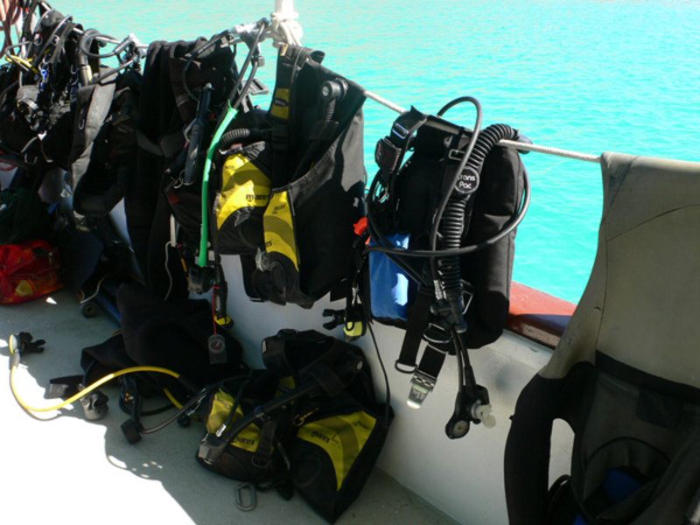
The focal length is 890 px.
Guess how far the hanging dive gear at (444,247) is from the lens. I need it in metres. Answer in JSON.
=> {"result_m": 2.20}
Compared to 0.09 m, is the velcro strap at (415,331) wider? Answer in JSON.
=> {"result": false}
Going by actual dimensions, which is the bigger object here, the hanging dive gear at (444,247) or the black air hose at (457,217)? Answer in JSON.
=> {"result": "hanging dive gear"}
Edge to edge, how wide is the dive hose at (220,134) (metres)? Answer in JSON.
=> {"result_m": 0.02}
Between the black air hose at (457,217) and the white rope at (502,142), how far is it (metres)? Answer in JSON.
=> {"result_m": 0.22}
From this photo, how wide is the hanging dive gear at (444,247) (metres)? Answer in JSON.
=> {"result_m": 0.39}
